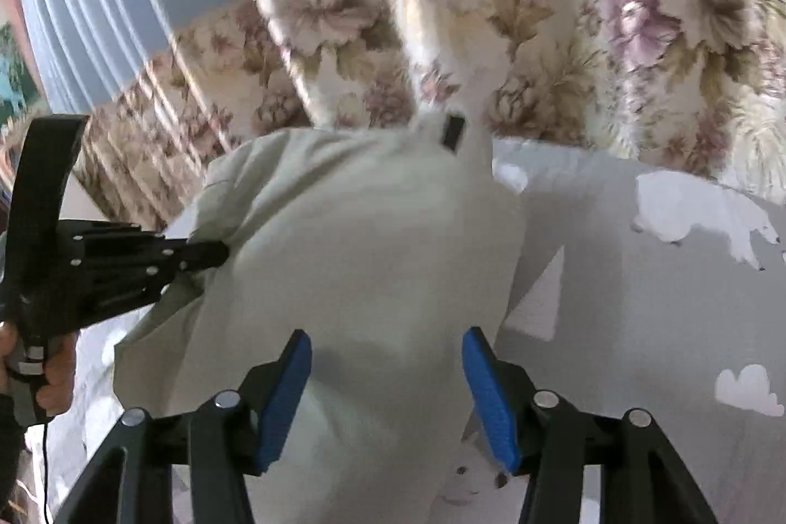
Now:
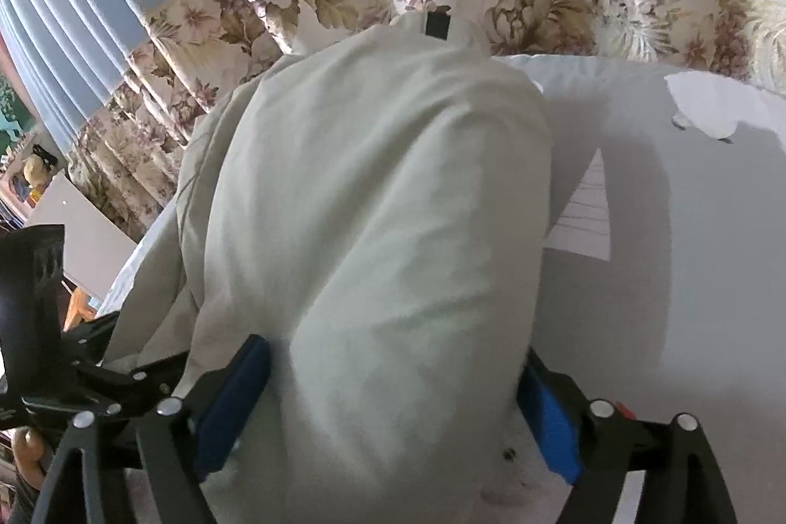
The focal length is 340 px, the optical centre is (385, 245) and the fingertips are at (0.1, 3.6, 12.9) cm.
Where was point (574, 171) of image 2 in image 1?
[537, 265]
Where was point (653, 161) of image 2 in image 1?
[604, 260]
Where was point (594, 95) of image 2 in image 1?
[571, 191]
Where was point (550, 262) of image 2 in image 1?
[502, 340]
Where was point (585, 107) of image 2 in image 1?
[560, 202]
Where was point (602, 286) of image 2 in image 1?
[538, 364]
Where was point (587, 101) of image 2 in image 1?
[563, 197]
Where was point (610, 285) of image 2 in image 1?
[546, 364]
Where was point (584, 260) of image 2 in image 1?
[529, 340]
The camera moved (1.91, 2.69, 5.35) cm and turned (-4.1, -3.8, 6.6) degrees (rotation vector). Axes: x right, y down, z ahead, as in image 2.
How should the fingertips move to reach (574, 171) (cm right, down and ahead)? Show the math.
Same point in image 1: (537, 265)
Lens distortion: too large to triangulate
Depth by eye ≈ 17.3 cm
Right of the camera ≈ 11.1 cm
Down from the camera ≈ -4.4 cm
From the fingertips = (right, down, depth) - fingertips = (11.1, -4.4, 17.3) - (0.1, 3.6, 12.9) = (11.0, -8.0, 4.4) cm
Between the fingers? no
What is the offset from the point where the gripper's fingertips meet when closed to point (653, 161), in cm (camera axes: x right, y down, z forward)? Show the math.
Same point in image 1: (604, 260)
Lens distortion: too large to triangulate
Depth by eye ≈ 15.0 cm
Right of the camera ≈ 15.9 cm
Down from the camera ≈ -5.0 cm
From the fingertips = (right, down, depth) - fingertips = (15.9, -5.0, 15.0) - (0.1, 3.6, 12.9) = (15.8, -8.6, 2.1) cm
Between the fingers? no
